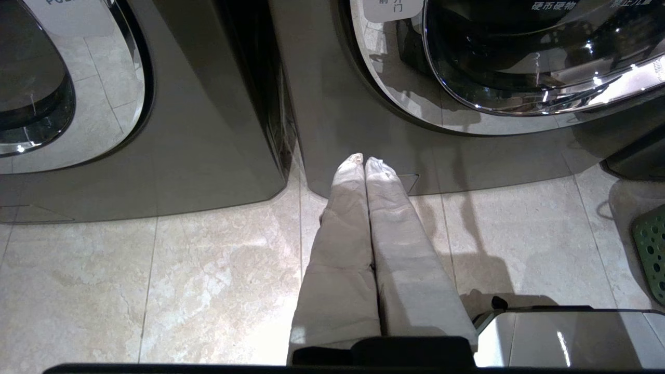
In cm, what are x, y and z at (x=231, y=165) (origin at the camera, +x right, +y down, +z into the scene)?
(-18.2, -4.3, 61.4)

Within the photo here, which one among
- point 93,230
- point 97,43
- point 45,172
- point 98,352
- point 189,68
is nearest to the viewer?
point 97,43

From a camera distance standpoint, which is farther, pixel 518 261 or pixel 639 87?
pixel 518 261

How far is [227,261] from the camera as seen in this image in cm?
78.1

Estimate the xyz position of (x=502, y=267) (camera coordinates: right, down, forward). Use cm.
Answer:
(38.4, 17.7, 76.9)

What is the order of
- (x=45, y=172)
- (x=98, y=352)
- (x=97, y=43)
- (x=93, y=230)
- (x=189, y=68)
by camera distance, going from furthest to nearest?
(x=93, y=230), (x=98, y=352), (x=45, y=172), (x=189, y=68), (x=97, y=43)

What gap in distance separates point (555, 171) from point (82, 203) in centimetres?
101.8

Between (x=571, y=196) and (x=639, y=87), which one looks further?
(x=571, y=196)

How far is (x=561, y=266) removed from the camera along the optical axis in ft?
2.52

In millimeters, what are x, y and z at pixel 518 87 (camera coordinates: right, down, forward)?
(242, -133, 441)

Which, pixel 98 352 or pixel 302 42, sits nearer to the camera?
pixel 302 42

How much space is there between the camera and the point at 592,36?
376mm

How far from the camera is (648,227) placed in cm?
74.2

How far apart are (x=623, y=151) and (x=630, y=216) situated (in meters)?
0.16

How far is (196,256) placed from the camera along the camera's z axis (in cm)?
78.5

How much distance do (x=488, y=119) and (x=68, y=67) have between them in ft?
1.66

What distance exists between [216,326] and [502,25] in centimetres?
73.6

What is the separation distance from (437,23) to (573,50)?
0.625ft

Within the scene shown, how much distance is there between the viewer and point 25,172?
1.733 feet

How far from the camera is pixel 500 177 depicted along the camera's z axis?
76.1 cm

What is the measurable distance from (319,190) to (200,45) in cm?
46.5

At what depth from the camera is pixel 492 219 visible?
2.657 feet

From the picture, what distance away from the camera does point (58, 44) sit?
0.32m
